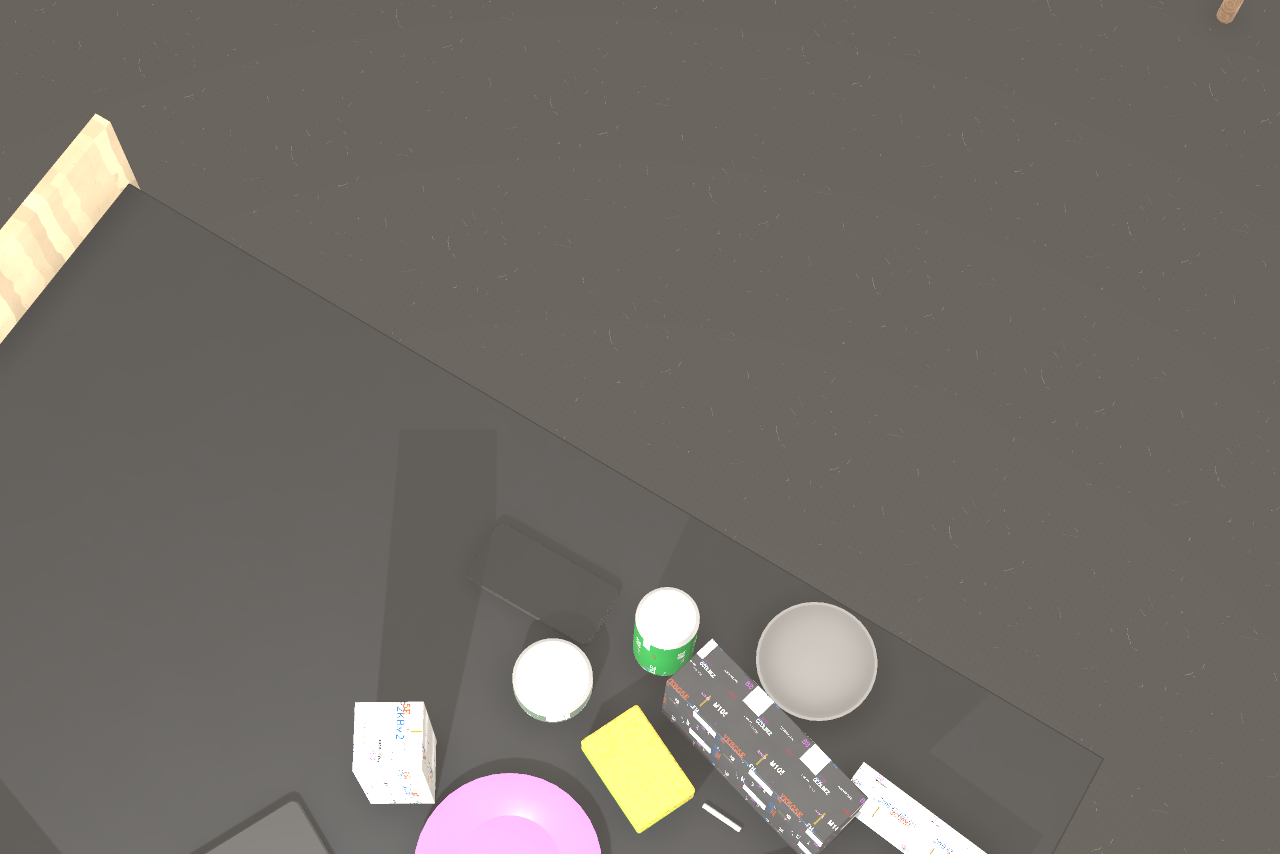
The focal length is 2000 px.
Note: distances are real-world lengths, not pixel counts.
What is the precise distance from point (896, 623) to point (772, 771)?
37.21 inches

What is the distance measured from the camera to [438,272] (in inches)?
120.54

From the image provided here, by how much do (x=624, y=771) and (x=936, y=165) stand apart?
55.37 inches

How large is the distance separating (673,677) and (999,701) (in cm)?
38.5

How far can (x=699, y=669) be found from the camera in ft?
6.584

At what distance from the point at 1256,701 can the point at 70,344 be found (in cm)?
170.6

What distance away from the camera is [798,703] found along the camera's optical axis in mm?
2134

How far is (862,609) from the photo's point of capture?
289.1 centimetres

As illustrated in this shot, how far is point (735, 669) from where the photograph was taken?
6.587ft

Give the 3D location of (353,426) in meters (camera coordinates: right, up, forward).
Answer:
(-0.321, 0.001, 2.242)

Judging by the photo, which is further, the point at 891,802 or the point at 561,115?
the point at 561,115

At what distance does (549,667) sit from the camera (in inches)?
83.26

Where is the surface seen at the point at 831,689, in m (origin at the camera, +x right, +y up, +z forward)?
(0.205, -0.281, 2.146)

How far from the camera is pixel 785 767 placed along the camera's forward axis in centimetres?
197.4

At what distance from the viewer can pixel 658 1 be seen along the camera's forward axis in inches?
127.63

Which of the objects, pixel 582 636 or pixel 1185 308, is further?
pixel 1185 308

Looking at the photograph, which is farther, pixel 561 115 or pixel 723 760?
pixel 561 115

